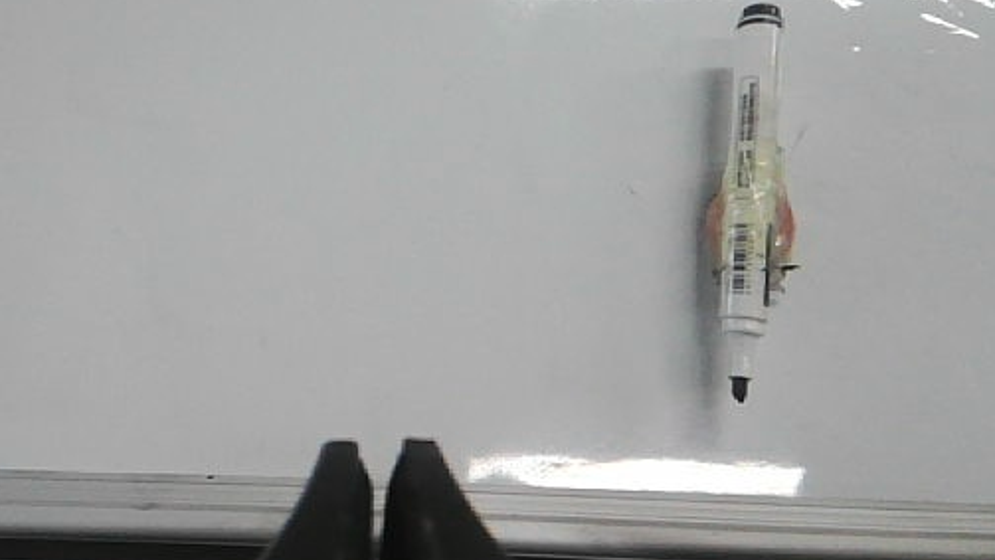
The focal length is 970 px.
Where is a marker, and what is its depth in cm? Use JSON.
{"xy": [750, 214], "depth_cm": 32.2}
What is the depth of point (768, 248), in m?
0.32
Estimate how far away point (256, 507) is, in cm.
31.9
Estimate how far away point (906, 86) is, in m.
0.36
